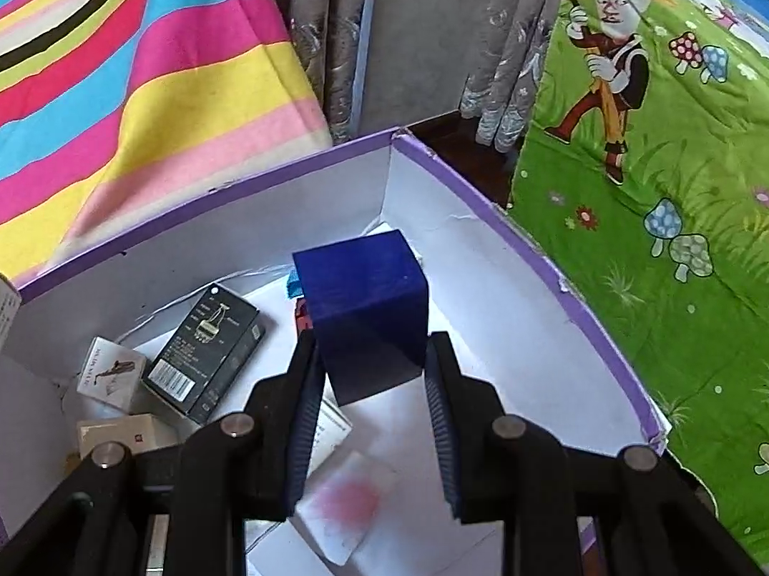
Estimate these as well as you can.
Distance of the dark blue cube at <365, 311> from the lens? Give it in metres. around 0.094 m
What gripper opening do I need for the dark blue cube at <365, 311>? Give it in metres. around 0.027 m
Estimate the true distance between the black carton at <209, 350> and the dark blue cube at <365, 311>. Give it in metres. around 0.187 m
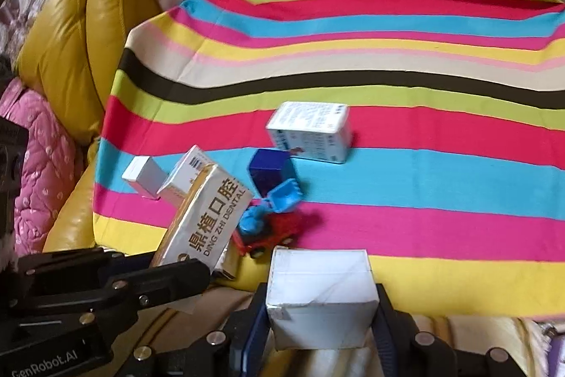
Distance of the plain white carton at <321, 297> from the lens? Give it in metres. around 0.093 m
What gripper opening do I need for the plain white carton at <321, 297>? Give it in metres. around 0.042 m
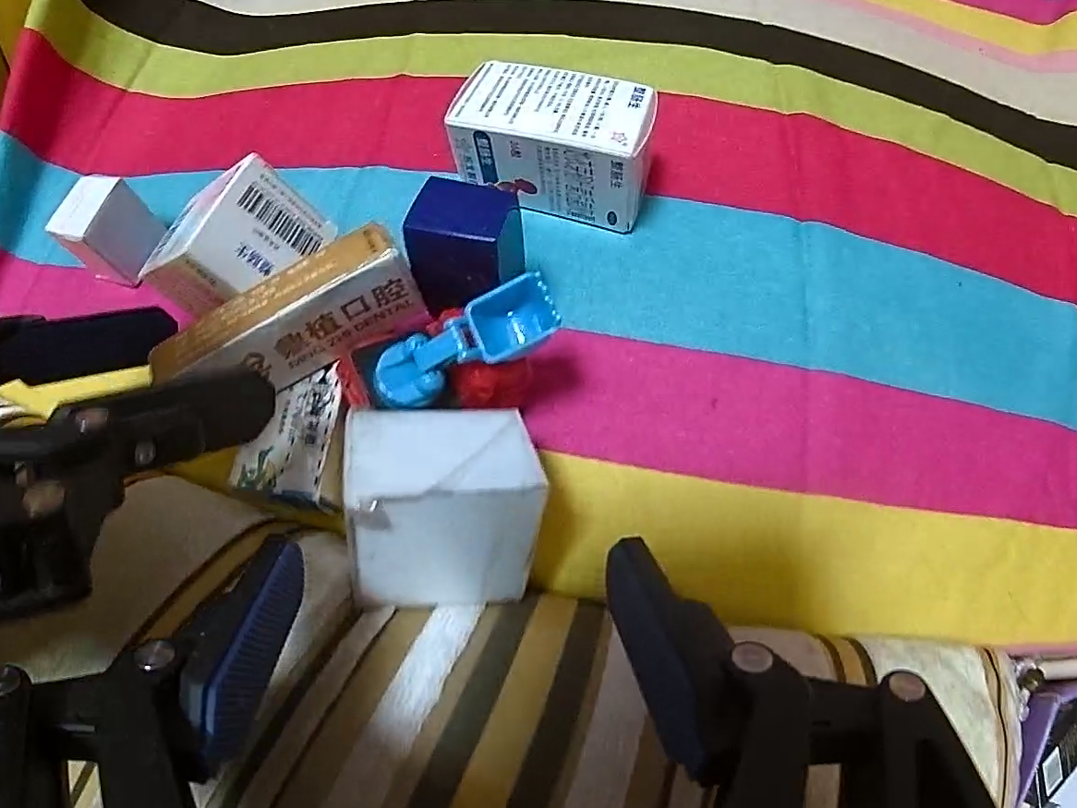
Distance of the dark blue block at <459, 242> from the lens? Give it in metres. around 0.148 m
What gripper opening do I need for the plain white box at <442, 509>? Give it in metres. around 0.043 m
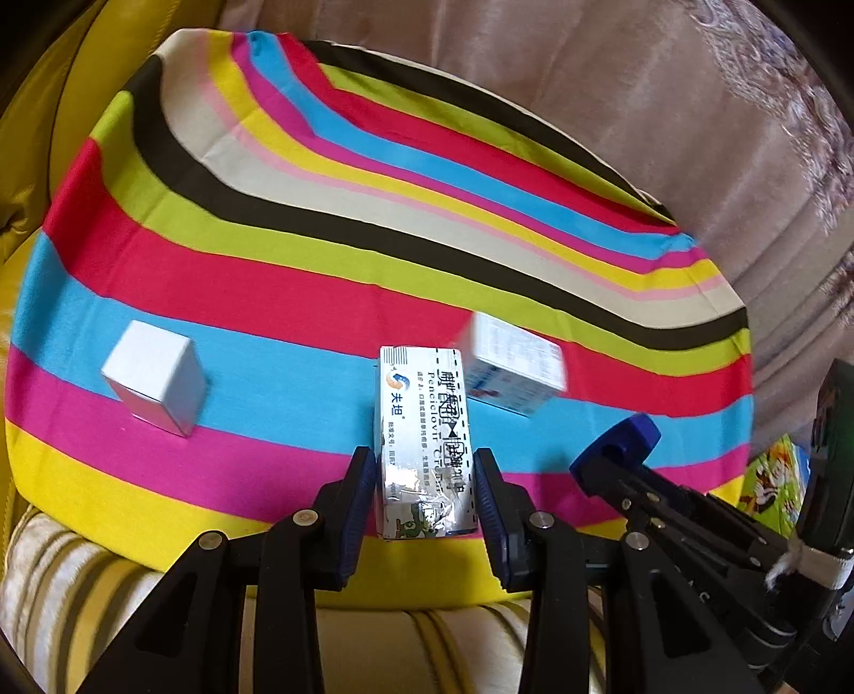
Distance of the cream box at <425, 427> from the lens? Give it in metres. around 0.114 m
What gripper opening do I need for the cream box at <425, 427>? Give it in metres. around 0.032 m
